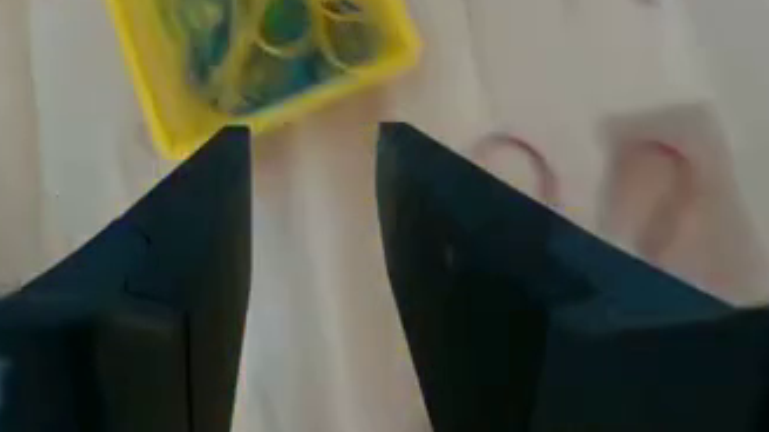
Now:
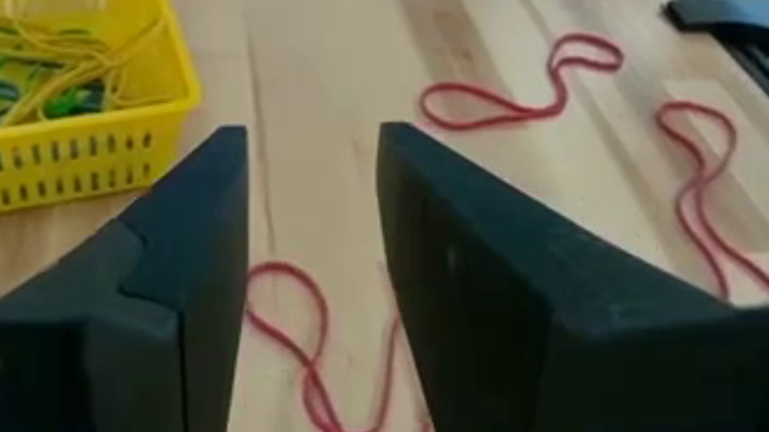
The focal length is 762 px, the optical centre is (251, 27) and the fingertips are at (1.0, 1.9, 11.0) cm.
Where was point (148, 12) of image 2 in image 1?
out of view
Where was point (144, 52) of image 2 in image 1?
out of view
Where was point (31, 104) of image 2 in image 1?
[249, 31]
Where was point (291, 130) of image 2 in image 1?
out of view
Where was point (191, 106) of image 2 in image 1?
[409, 63]
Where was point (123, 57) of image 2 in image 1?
out of view
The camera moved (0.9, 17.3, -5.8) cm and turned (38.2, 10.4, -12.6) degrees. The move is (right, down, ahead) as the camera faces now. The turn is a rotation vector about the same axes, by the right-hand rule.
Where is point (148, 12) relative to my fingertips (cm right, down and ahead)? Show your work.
Same point in image 1: out of view, so can't triangulate
Estimated depth ~ 35.7 cm
Right of the camera = (x - centre x) * depth / focal length = (148 - 251) * 35.7 / 762 = -4.8 cm
Down from the camera = (y - centre y) * depth / focal length = (12 - 27) * 35.7 / 762 = -0.7 cm
From the fingertips = (right, down, depth) - fingertips = (-4.8, -0.7, 35.7) - (1.0, 1.9, 11.0) = (-5.8, -2.6, 24.7) cm
Between the fingers? no
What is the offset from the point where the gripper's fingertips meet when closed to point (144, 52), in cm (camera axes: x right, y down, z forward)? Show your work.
Same point in image 1: out of view, so can't triangulate
Estimated depth ~ 36.3 cm
Right of the camera = (x - centre x) * depth / focal length = (144 - 251) * 36.3 / 762 = -5.1 cm
Down from the camera = (y - centre y) * depth / focal length = (52 - 27) * 36.3 / 762 = 1.2 cm
From the fingertips = (right, down, depth) - fingertips = (-5.1, 1.2, 36.3) - (1.0, 1.9, 11.0) = (-6.1, -0.7, 25.3) cm
Between the fingers? no
